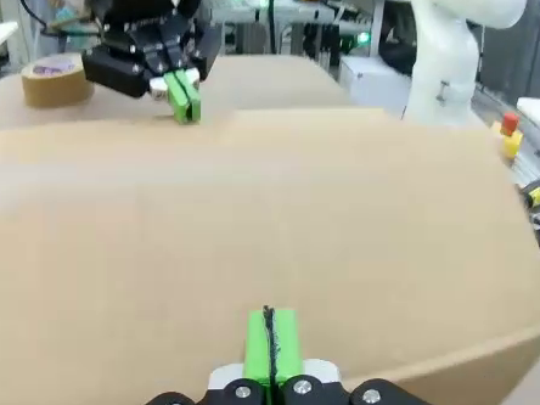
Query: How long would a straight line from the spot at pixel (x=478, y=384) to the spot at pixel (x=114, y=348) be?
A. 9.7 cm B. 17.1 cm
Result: B
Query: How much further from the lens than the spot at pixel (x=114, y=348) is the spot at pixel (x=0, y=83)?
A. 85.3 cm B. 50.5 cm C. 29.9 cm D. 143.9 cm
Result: B
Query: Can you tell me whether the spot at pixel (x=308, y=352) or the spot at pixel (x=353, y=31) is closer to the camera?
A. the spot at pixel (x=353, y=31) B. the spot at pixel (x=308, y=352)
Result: B
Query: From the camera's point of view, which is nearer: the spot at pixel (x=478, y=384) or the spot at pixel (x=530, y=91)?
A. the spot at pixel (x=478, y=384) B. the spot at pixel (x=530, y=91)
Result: A
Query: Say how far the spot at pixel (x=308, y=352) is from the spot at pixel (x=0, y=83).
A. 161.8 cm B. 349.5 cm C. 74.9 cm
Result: C
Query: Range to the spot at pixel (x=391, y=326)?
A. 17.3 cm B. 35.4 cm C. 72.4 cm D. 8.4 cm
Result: A
